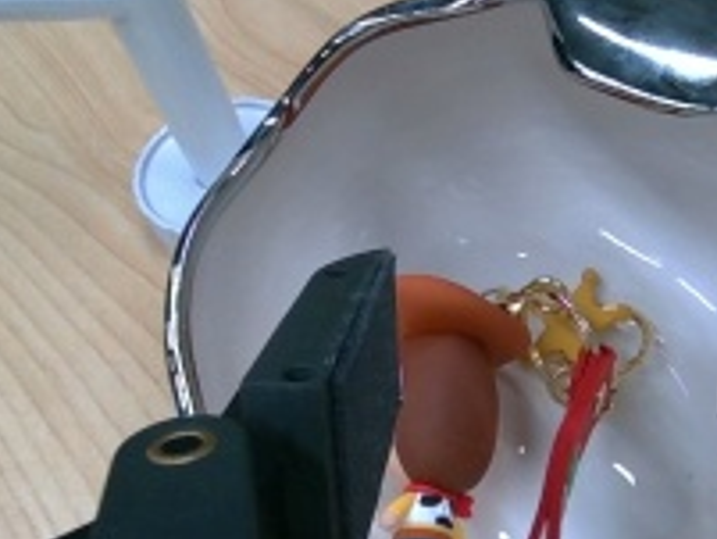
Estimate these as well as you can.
- So is pixel (x=476, y=198) further from the camera than 3.8 inches, would you say?
- yep
- i need the depth for pixel (x=340, y=237)
- The image puts pixel (x=340, y=237) at a depth of 6.6 inches.
- What's the 3D distance pixel (x=340, y=237) to pixel (x=668, y=223)?
- Straight-line distance, pixel (x=340, y=237) to pixel (x=668, y=223): 2.8 inches.
- Please tell me whether pixel (x=668, y=223) or pixel (x=661, y=105) is farther from the camera.
- Measured from the camera, the farther of pixel (x=668, y=223) and pixel (x=661, y=105) is pixel (x=668, y=223).
- Which is the closer of the two, pixel (x=551, y=301) or pixel (x=8, y=265)?
- Pixel (x=551, y=301) and pixel (x=8, y=265) differ in depth, and the closer of them is pixel (x=551, y=301).
